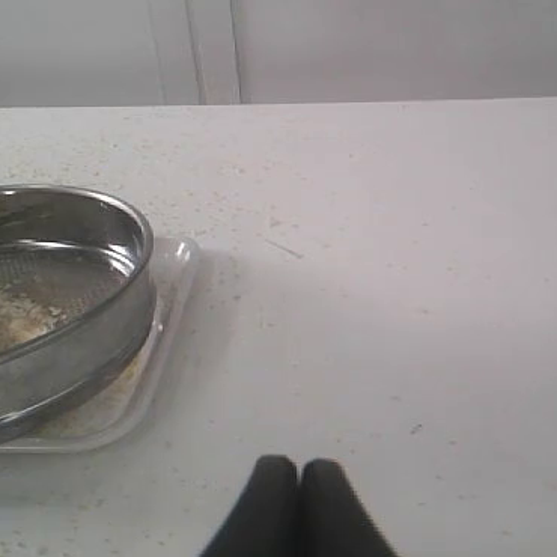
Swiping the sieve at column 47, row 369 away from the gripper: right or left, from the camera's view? left
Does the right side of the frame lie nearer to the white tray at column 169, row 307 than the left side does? no
